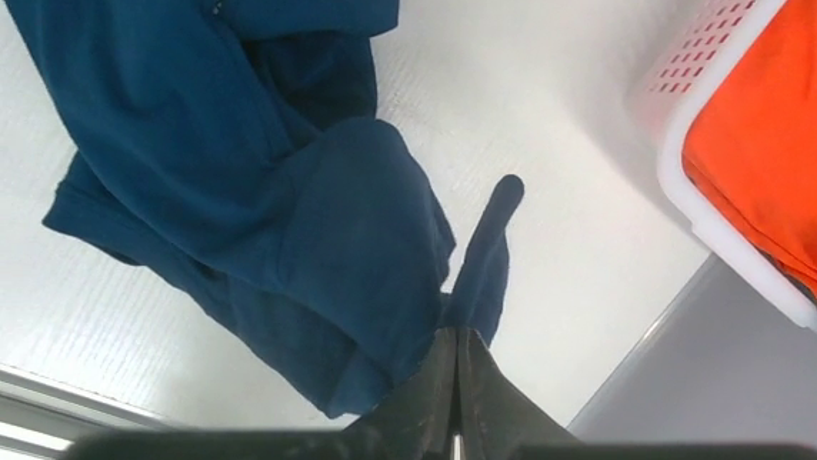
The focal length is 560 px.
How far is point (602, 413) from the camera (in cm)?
52.6
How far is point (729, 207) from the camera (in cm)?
39.0
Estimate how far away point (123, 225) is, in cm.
29.2
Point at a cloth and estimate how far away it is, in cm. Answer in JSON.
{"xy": [236, 169], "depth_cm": 26.5}
